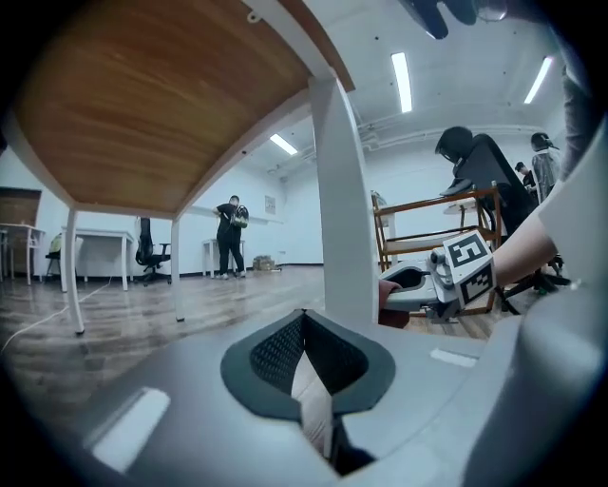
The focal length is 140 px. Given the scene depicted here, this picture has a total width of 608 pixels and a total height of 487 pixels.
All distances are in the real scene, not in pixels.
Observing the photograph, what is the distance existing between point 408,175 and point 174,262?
436.4cm

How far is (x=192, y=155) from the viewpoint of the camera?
333 millimetres

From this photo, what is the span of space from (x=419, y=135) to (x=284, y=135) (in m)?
3.283

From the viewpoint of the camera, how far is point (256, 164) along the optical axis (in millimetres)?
3973

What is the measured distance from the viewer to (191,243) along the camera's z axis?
2.551 metres

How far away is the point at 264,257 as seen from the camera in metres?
3.898

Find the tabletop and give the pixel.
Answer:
(142,104)

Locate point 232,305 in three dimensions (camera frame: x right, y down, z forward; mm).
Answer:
(-603, 562, 1091)

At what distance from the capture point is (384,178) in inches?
125.45

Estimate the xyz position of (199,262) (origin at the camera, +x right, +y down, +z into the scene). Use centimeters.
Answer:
(-221.9, 46.7, 265.8)

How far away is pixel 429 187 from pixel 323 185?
396.1 cm

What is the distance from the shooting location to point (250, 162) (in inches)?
149.45

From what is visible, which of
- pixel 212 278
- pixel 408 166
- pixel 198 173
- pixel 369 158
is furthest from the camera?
pixel 369 158

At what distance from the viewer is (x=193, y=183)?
19.10 inches

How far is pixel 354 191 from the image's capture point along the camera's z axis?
5.23 inches

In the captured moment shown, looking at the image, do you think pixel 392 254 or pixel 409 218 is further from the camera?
pixel 409 218

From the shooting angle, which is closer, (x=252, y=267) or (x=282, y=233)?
(x=252, y=267)

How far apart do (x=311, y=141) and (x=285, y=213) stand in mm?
2457
